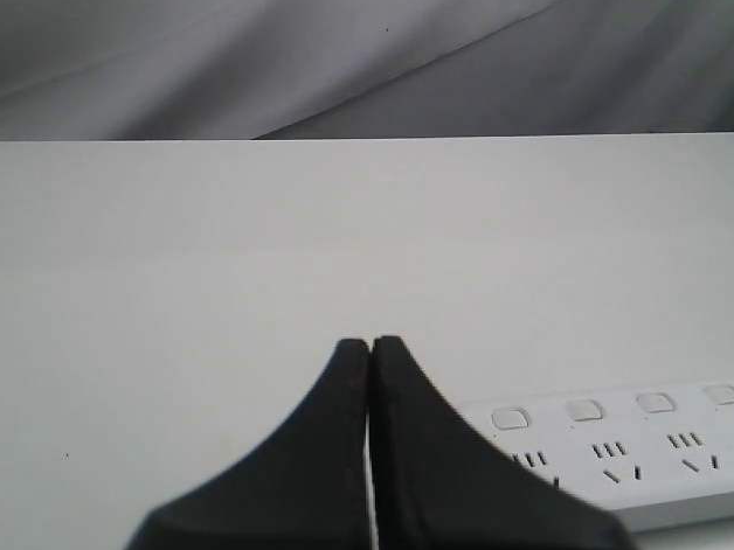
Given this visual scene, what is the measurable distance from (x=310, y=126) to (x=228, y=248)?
48.8cm

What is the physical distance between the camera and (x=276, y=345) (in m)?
0.383

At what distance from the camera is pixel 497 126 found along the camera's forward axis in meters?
0.974

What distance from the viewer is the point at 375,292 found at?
0.433 meters

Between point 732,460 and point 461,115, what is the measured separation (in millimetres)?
754

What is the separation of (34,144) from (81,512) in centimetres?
47.2

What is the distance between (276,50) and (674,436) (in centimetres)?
72.9

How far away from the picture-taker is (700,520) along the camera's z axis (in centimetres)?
28.3

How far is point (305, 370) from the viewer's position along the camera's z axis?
36.5cm

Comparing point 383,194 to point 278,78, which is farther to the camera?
point 278,78

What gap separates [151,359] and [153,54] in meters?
0.590

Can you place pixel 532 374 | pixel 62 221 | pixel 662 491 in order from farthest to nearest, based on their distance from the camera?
pixel 62 221 > pixel 532 374 > pixel 662 491

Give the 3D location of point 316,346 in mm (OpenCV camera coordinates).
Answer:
(-34, 47, 384)

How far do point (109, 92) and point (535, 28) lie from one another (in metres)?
0.651

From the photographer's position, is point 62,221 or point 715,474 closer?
point 715,474

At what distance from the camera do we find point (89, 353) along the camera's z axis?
371 millimetres

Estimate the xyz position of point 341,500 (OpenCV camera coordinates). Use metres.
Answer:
(-0.003, 0.023, 0.062)

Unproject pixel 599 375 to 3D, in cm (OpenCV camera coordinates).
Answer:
(14.7, 6.3, 37.0)

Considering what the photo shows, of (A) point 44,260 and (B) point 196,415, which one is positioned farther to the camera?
(A) point 44,260

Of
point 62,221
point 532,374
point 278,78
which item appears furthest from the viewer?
point 278,78

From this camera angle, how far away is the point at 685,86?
0.995m

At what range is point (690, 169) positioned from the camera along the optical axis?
63.5 cm

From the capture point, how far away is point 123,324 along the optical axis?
394 millimetres
